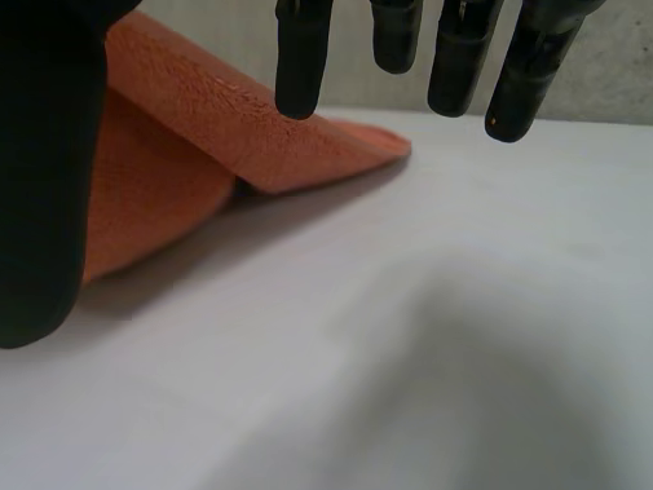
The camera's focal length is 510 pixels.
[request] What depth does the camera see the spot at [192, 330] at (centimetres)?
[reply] 23.9cm
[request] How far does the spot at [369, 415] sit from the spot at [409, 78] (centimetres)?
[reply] 54.9cm
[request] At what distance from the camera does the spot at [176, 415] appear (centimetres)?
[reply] 19.4cm
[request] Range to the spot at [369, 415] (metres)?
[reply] 0.189m
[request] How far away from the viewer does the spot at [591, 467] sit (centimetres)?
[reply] 16.9cm
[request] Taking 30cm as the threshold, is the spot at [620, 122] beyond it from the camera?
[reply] Yes
